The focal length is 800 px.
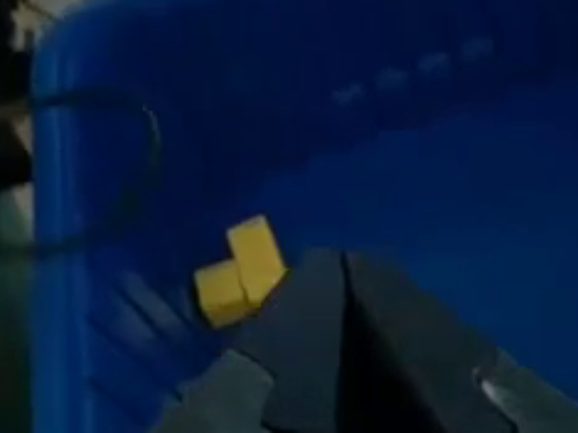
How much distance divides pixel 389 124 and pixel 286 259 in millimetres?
128

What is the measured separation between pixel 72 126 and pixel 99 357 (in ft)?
0.444

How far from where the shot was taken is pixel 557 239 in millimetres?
541

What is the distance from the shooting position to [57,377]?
34.3cm

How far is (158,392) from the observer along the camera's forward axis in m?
0.424

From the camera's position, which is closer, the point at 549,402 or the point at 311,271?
the point at 549,402

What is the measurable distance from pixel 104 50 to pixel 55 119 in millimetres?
70

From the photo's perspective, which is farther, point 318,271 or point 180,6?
point 180,6

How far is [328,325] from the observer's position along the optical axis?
0.266ft

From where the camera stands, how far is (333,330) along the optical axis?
8.1cm

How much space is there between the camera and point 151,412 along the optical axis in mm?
408

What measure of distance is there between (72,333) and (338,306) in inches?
11.64

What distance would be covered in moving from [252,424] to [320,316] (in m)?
0.022

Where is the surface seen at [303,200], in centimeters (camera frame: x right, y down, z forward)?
(1.1, -1.3, 60.1)

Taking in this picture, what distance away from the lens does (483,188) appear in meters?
0.575

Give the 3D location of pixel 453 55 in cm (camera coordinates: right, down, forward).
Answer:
(11.6, -11.4, 56.1)

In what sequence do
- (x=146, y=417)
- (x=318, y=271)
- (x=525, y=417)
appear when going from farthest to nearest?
(x=146, y=417) → (x=318, y=271) → (x=525, y=417)

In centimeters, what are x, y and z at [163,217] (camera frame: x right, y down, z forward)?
(-8.4, 0.0, 53.2)

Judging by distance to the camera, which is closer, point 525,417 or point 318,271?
point 525,417

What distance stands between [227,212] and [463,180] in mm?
175

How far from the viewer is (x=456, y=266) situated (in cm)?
54.9

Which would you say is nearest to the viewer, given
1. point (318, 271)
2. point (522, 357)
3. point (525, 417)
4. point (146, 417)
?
point (525, 417)

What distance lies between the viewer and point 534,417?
6.5cm
